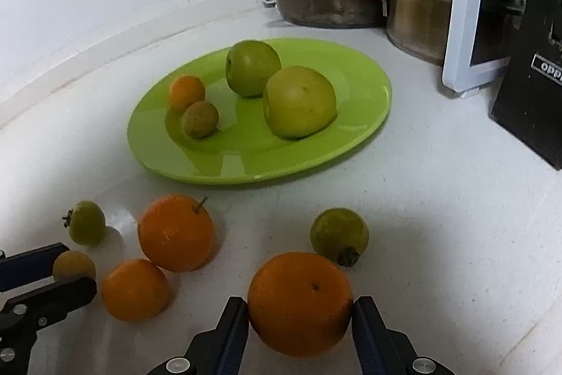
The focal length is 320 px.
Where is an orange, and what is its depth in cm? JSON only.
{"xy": [299, 303], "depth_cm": 10.9}
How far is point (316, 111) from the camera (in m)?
0.20
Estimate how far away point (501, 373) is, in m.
0.12
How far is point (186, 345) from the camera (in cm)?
14.2
